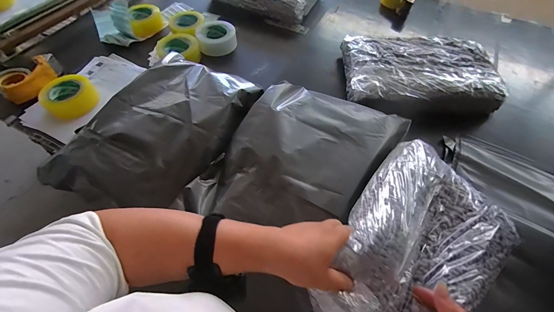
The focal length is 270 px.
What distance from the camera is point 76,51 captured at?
108.1cm

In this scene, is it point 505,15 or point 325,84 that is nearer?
point 325,84

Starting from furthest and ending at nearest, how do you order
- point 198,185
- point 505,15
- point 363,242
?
point 505,15 → point 198,185 → point 363,242

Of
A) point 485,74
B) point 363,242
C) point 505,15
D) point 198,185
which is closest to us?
point 363,242

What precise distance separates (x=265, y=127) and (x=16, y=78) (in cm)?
76.8

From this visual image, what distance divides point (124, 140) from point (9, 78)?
0.527 m

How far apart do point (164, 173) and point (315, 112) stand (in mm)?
342

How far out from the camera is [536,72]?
844mm

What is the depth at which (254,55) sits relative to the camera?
87.2cm

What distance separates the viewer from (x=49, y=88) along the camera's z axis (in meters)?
0.729

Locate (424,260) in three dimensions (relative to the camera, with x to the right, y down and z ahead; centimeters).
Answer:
(23.2, 16.5, 42.3)

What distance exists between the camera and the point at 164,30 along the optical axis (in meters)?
0.952

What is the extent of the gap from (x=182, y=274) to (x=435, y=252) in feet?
1.259

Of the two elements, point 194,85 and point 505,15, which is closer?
point 194,85

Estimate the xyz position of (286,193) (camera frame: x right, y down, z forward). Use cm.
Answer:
(1.7, 6.8, 49.0)

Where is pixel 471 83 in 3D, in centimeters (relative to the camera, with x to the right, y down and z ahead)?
(50.3, -18.8, 69.6)

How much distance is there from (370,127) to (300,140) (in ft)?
0.535

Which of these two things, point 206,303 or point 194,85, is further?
point 194,85

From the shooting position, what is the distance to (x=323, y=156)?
21.30 inches

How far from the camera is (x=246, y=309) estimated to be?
481mm

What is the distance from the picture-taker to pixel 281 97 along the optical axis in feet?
2.016

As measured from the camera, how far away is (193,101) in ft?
2.000

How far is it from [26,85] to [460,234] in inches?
43.38
